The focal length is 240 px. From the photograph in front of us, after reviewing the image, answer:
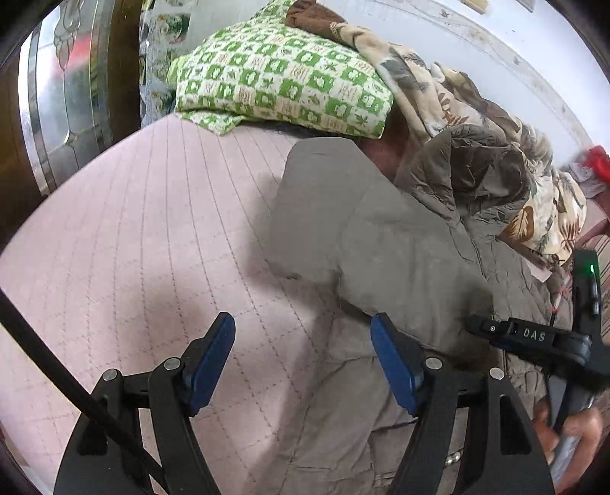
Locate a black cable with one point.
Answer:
[57,366]

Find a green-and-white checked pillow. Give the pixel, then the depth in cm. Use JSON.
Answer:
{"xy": [282, 80], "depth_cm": 34.7}

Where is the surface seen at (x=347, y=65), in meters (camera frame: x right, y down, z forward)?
(0.079, -0.348, 0.320)

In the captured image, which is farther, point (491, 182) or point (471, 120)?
point (471, 120)

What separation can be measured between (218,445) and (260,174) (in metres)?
0.361

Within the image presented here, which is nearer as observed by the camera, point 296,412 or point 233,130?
point 296,412

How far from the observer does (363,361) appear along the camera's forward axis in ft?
0.528

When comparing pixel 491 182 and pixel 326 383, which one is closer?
pixel 326 383

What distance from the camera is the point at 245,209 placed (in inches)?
11.81

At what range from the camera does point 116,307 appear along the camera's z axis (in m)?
0.166

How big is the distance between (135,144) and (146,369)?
0.460m

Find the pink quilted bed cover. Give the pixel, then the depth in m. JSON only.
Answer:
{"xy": [134, 229], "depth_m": 0.233}

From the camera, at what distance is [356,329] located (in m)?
0.178

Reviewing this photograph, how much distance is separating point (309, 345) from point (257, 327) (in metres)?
0.049

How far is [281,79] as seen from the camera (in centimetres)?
34.6

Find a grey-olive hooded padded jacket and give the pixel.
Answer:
(400, 244)

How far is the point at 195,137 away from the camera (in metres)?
0.399

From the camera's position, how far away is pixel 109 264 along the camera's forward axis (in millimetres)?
192

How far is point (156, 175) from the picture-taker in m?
0.309

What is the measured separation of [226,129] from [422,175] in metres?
0.400

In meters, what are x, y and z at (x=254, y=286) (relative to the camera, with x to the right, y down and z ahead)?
(-0.048, 0.031, 0.226)

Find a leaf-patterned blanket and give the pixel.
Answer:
(541, 213)
